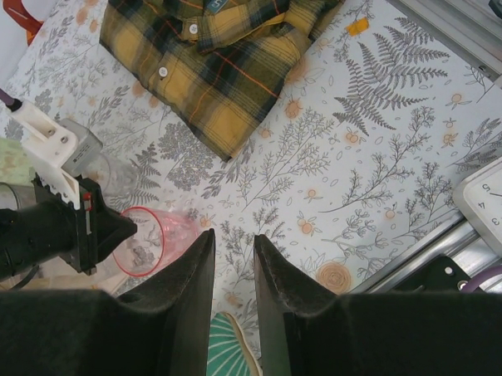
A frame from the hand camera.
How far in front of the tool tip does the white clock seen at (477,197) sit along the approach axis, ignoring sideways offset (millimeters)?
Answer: 111 mm
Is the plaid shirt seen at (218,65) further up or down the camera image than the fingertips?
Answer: up
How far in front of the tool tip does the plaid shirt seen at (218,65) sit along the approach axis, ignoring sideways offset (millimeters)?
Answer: 314 mm
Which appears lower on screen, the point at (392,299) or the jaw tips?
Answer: the point at (392,299)
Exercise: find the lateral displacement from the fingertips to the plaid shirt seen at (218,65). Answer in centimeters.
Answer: left by 2.5 cm
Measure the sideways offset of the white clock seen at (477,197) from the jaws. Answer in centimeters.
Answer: right by 22.0 cm
